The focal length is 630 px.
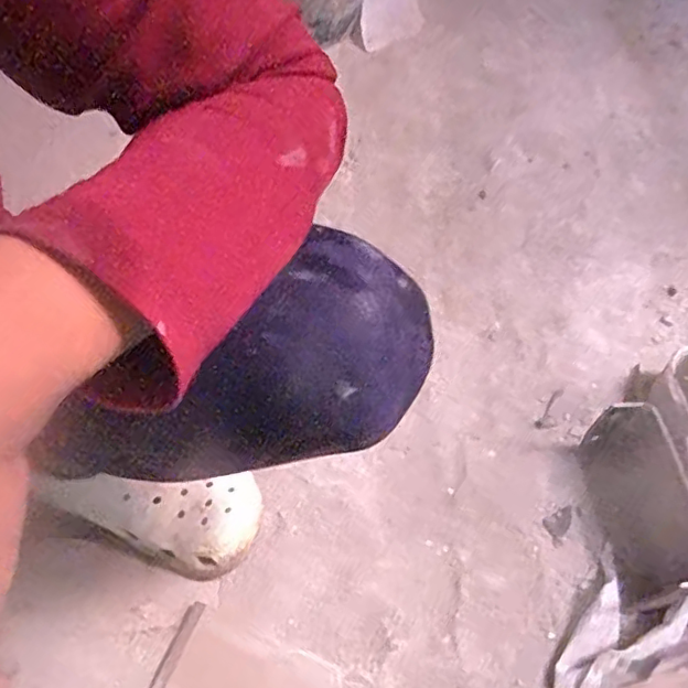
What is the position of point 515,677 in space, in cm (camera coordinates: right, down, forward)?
(14.2, 27.6, 51.7)

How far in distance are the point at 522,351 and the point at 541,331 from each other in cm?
4.0

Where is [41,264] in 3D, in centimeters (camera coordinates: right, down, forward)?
(-9.2, -2.4, 18.9)

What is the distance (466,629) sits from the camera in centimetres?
53.9

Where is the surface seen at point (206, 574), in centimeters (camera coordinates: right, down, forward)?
(-11.7, 19.6, 52.6)

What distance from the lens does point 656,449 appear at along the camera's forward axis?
0.568m

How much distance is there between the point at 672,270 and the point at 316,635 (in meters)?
0.634

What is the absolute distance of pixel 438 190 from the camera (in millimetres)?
884

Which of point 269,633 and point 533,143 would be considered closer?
point 269,633

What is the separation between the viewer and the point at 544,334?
0.728m

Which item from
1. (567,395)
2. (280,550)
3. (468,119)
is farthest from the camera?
(468,119)

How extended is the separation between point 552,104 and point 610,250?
322 millimetres

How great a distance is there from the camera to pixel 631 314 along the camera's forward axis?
0.764 metres

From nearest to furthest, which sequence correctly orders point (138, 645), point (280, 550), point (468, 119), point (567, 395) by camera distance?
point (138, 645) < point (280, 550) < point (567, 395) < point (468, 119)

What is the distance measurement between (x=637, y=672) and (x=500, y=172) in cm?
64.4

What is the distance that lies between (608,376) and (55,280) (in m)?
0.636

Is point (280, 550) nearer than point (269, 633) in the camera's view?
No

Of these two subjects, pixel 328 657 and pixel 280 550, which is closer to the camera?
pixel 328 657

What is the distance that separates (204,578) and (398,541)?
17.8 centimetres

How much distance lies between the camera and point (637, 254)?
0.844 m

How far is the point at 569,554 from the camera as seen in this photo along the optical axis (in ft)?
1.887

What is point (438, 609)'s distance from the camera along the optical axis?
547mm

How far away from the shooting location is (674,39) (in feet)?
4.293
